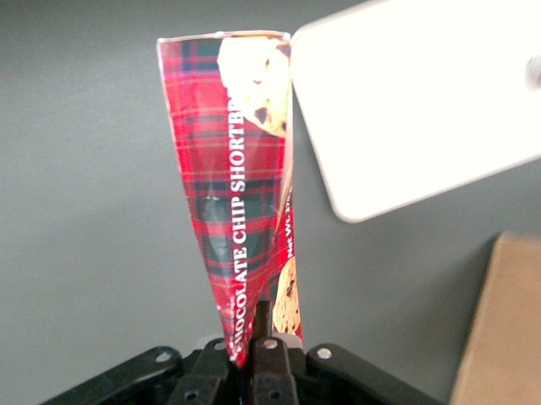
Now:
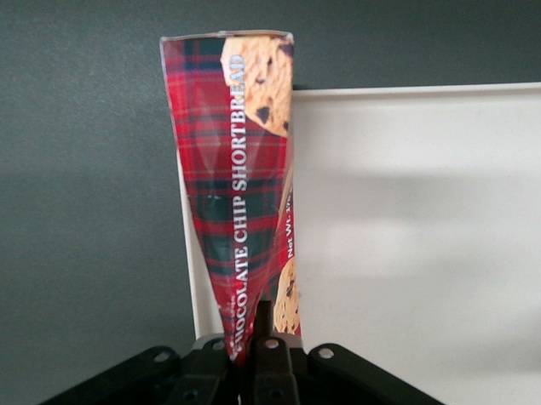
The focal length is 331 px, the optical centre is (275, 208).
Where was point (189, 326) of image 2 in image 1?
[308, 149]
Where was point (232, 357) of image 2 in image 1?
on the gripper
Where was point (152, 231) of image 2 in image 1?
hidden
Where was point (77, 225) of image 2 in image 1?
hidden
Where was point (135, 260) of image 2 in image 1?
hidden
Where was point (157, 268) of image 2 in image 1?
hidden
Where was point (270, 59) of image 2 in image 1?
moved
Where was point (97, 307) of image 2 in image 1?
hidden
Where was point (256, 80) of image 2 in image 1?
moved
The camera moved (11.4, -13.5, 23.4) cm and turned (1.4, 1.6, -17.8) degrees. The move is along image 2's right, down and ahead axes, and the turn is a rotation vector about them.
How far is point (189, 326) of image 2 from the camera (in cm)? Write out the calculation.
Match in image 1: (308, 149)
Lens distortion: small
Without the rotation = (308, 149) rotated by (-1.4, -1.6, 17.8) degrees = (314, 169)
Disparity in y = 169 - 326 = -157 px
Pixels from centre = 169 - 208 = -39 px
Depth = (focal length × move down - pixels from centre × move ahead) / disparity = (331 × (-13.5) - (-39) × 23.4) / (-157) = (-4468.5 - (-912.6)) / (-157) = -3555.9 / (-157) = 22.6 cm
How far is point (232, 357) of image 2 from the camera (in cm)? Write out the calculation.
Match in image 1: it moves with the camera, so can't triangulate
Depth by eye ≈ 10.8 cm
